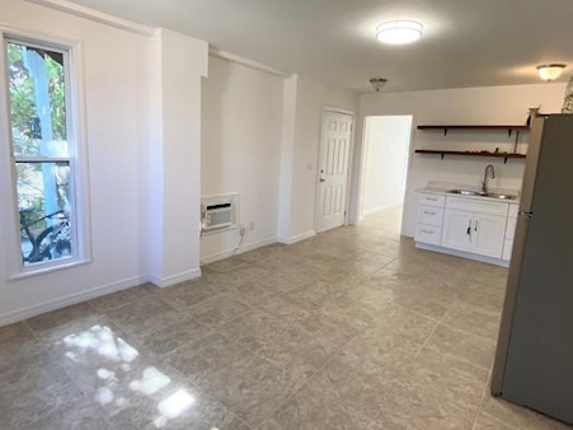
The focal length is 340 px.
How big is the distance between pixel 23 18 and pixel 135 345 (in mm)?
2417

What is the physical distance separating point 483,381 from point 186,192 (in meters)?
2.85

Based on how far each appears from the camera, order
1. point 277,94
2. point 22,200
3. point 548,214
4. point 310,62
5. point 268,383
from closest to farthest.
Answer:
1. point 548,214
2. point 268,383
3. point 22,200
4. point 310,62
5. point 277,94

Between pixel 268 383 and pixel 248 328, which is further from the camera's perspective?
pixel 248 328

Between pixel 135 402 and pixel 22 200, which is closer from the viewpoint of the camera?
pixel 135 402

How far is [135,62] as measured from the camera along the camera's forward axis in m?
2.95

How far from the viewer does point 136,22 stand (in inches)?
109

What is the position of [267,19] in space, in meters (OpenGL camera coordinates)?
(-0.14, 1.51, -2.52)

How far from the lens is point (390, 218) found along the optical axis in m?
7.04

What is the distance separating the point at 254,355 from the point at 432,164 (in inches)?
162

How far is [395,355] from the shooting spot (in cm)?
243

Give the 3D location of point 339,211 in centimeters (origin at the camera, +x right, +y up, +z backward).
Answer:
(98, 8, -601)

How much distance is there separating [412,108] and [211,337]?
4505 mm

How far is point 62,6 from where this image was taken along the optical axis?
246 centimetres

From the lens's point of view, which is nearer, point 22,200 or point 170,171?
point 22,200

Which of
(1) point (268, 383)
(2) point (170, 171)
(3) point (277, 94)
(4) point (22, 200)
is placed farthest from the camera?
(3) point (277, 94)

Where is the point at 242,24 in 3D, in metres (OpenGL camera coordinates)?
(-0.36, 1.56, -2.67)

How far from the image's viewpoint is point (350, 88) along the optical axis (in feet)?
17.3

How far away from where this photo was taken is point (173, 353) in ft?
7.90

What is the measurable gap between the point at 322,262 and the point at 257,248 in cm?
97

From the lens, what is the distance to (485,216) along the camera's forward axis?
14.0ft

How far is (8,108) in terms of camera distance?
7.93ft

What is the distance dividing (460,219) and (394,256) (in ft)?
3.39
